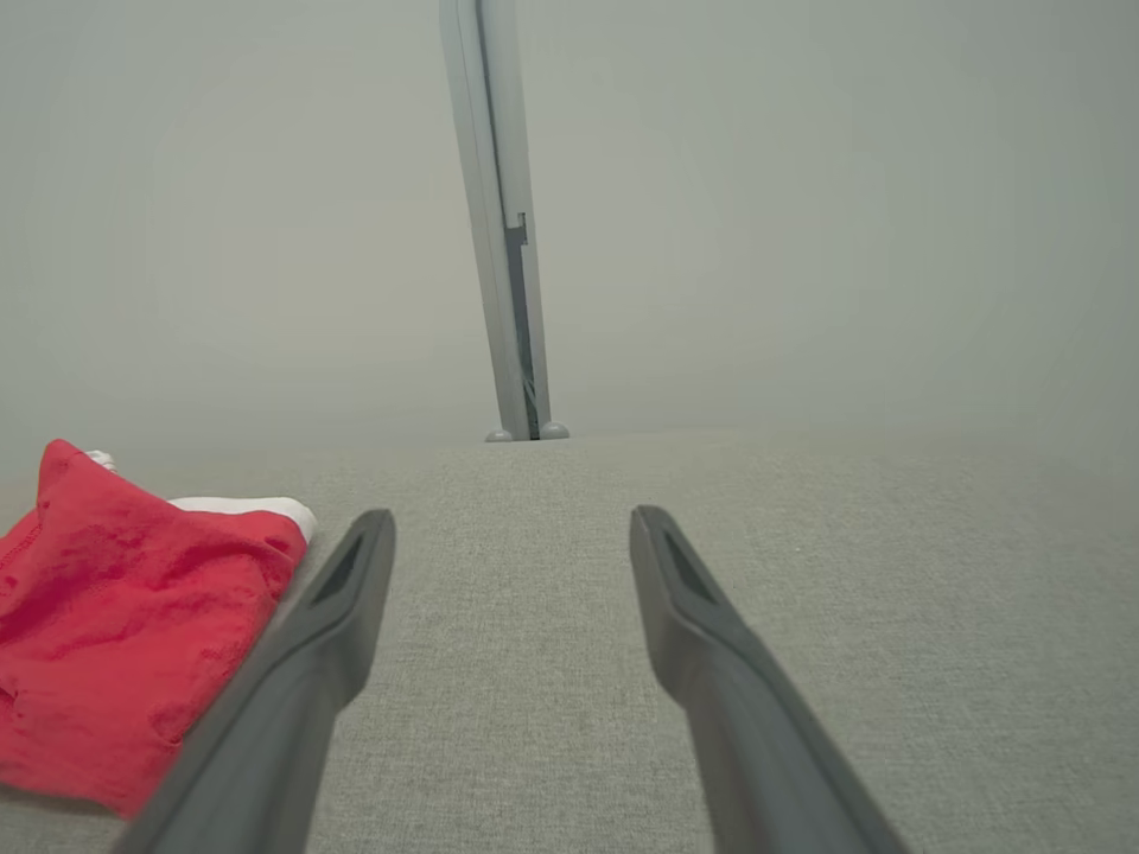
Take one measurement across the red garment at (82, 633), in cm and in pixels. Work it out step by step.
Actual span ≈ 13.1 cm
Edges: (18, 787), (143, 491)
Span in pixels = sqrt((143 - 18)^2 + (787 - 491)^2) = 321 px
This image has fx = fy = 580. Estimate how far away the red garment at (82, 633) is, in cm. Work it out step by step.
Distance from the camera = focal length * actual span / span in pixels = 580 * 13.1 / 321 = 23.7 cm
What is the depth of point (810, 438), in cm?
42.7
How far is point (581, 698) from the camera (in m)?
0.242
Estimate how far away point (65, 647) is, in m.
0.250
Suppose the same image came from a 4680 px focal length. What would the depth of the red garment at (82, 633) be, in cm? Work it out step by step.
Distance from the camera = focal length * actual span / span in pixels = 4680 * 13.1 / 321 = 191.0 cm
